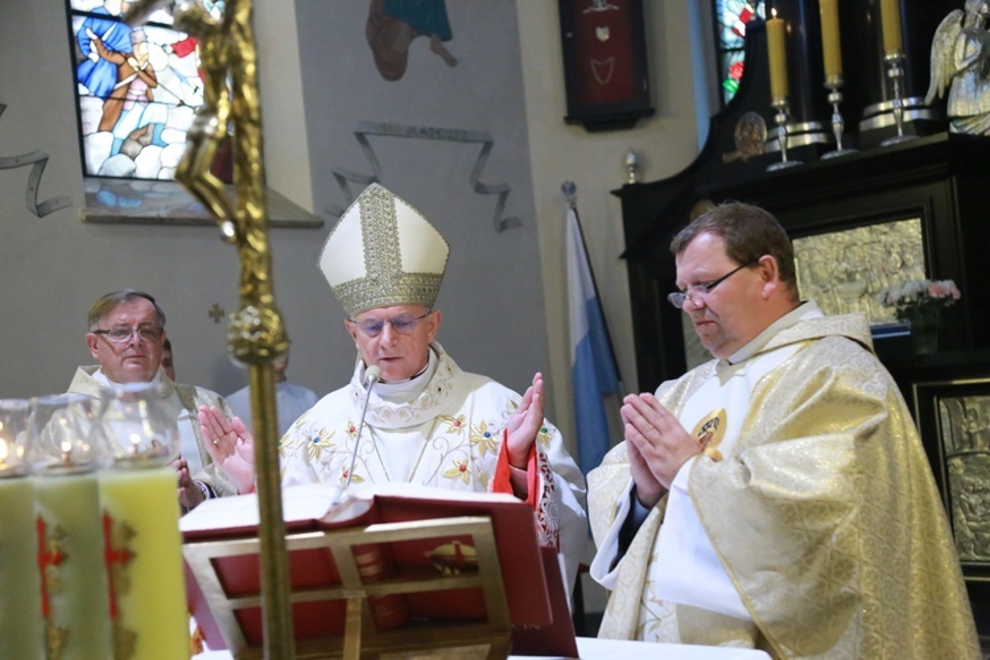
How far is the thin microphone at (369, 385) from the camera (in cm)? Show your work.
Edge pixels: (373, 364), (350, 486)
Real span parallel to the image plane ≈ 37.2 cm
Span in pixels = √((373 − 350)² + (486 − 364)²) = 124 px
Focal length ≈ 1250 px
Distance from the camera = focal length × real span ÷ span in pixels = 1250 × 37.2 ÷ 124 = 375.0 cm
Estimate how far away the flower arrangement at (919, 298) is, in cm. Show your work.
Edge pixels: (884, 307), (959, 289)
Real span parallel to the image plane ≈ 36.0 cm
Span in pixels = √((959 − 884)² + (307 − 289)²) = 77 px
Distance from the camera = focal length × real span ÷ span in pixels = 1250 × 36.0 ÷ 77 = 584.4 cm
